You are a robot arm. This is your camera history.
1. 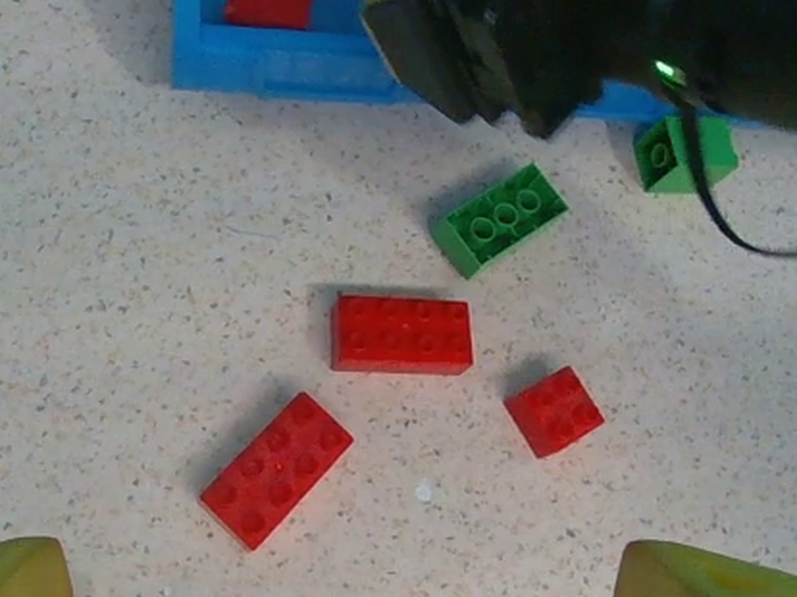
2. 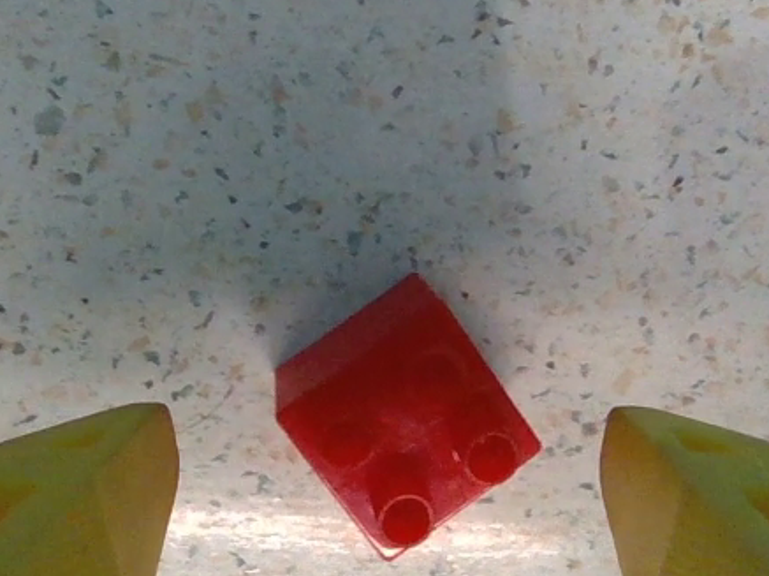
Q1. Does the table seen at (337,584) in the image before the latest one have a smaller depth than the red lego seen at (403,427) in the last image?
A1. No

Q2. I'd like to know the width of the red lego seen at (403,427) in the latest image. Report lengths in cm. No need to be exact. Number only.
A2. 3

